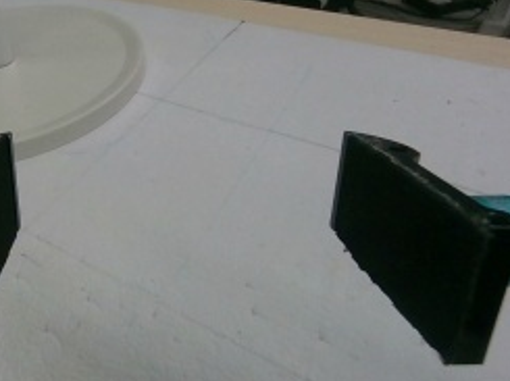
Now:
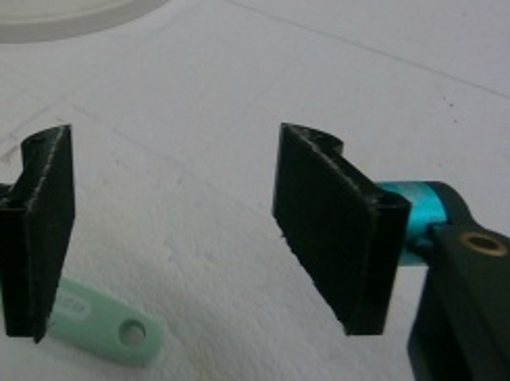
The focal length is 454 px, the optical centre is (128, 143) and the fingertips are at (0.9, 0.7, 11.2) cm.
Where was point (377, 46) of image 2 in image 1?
[324, 140]
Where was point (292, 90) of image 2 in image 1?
[253, 197]
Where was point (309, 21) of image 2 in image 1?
[257, 120]
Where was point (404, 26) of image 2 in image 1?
[345, 116]
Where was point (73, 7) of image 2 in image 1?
[27, 127]
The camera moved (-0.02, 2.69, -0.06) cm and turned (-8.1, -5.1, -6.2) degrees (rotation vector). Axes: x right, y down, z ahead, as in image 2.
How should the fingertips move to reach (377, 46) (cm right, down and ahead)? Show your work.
Match in image 1: (324, 140)
Lens distortion: small
Corrected for the turn = (324, 140) rotated by (8.1, 5.1, 6.2) degrees = (378, 99)
Parallax in y = 99 − 46 = 53 px
Pixels from centre = 99 − 143 = -44 px
Depth = (focal length × move down − pixels from centre × move ahead) ÷ parallax = (454 × 2.69 − (-44) × (-0.06)) ÷ 53 = (1221.26 − 2.64) ÷ 53 = 1218.62 ÷ 53 = 23.0 cm
Right of the camera = (x − centre x) × depth ÷ focal length = (377 − 128) × 23.0 ÷ 454 = 12.6 cm
Down from the camera = (y − centre y) × depth ÷ focal length = (46 − 143) × 23.0 ÷ 454 = -4.9 cm
Offset = (right, down, depth) − fingertips = (12.6, -4.9, 23.0) − (0.9, 0.7, 11.2) = (11.7, -5.6, 11.8) cm
Between the fingers? no
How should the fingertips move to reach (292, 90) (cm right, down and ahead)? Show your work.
Match in image 1: (253, 197)
Lens distortion: small
Corrected for the turn = (253, 197) rotated by (8.1, 5.1, 6.2) degrees = (293, 149)
Parallax in y = 149 − 90 = 59 px
Pixels from centre = 149 − 143 = 6 px
Depth = (focal length × move down − pixels from centre × move ahead) ÷ parallax = (454 × 2.69 − 6 × (-0.06)) ÷ 59 = (1221.26 − (-0.36)) ÷ 59 = 1221.62 ÷ 59 = 20.7 cm
Right of the camera = (x − centre x) × depth ÷ focal length = (292 − 128) × 20.7 ÷ 454 = 7.5 cm
Down from the camera = (y − centre y) × depth ÷ focal length = (90 − 143) × 20.7 ÷ 454 = -2.4 cm
Offset = (right, down, depth) − fingertips = (7.5, -2.4, 20.7) − (0.9, 0.7, 11.2) = (6.6, -3.1, 9.5) cm
Between the fingers? no
